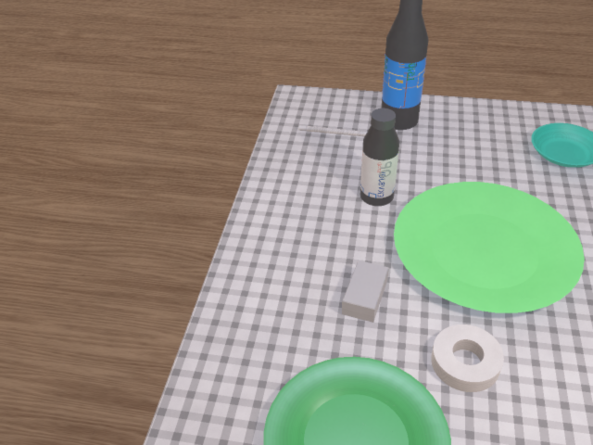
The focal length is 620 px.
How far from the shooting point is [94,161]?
2.077 meters

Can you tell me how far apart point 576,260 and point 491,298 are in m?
0.120

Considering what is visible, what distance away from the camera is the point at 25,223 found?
1.863 meters

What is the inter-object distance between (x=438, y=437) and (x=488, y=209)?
1.127 feet

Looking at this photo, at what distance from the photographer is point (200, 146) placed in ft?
6.956

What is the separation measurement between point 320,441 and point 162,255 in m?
1.230

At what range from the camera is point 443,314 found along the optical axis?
70.5 cm

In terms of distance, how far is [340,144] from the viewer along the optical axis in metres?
0.946

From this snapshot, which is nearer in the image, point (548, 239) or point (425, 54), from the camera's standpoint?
point (548, 239)

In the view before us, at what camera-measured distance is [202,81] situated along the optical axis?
2.435 metres

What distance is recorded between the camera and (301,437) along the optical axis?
0.597m

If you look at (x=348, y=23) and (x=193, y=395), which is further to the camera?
(x=348, y=23)

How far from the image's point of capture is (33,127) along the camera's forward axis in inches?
87.97

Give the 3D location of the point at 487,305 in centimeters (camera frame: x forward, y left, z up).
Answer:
(69.2, -21.3, -9.2)

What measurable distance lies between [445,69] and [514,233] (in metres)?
1.789

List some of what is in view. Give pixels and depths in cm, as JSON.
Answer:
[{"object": "pen", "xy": [332, 131], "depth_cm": 96.1}, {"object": "bottle", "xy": [380, 158], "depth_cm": 78.7}, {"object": "plate", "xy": [488, 247], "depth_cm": 77.5}]

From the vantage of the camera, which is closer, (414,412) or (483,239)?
(414,412)

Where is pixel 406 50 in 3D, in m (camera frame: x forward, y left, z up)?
(0.876, -0.155, 0.242)
